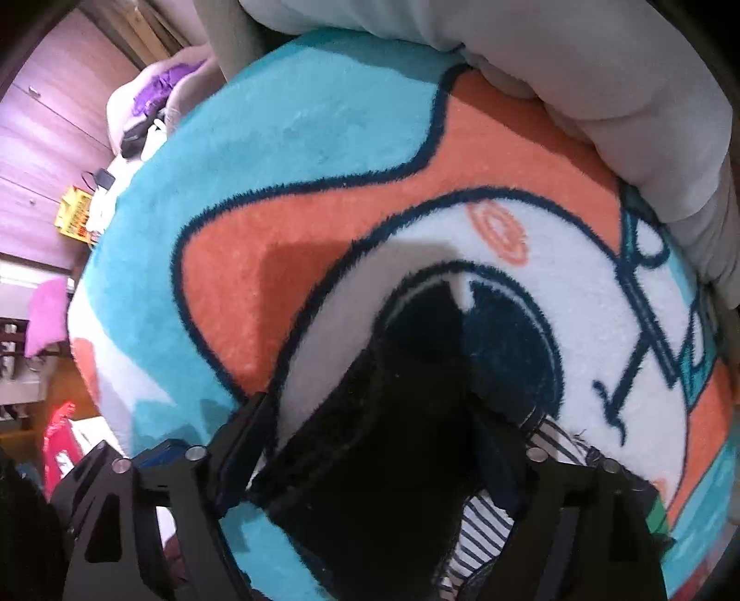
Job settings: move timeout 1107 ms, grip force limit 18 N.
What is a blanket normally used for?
It is normally used to cover someone and keep them warm.
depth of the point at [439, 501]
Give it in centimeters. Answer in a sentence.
From the lens, the point at [439, 501] is about 9.2 centimetres away.
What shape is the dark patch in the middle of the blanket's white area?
The dark patch is roughly round.
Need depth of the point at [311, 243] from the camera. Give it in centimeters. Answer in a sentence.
From the lens, the point at [311, 243] is about 12.4 centimetres away.
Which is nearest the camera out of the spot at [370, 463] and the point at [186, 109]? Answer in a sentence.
Comparing the spot at [370, 463] and the point at [186, 109], the smaller distance from the camera belongs to the spot at [370, 463].
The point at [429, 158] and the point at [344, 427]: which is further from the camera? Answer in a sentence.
Depth comparison of the point at [429, 158] and the point at [344, 427]: the farther is the point at [429, 158].
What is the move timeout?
The move timeout is 1107 ms.
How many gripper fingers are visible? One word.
Two
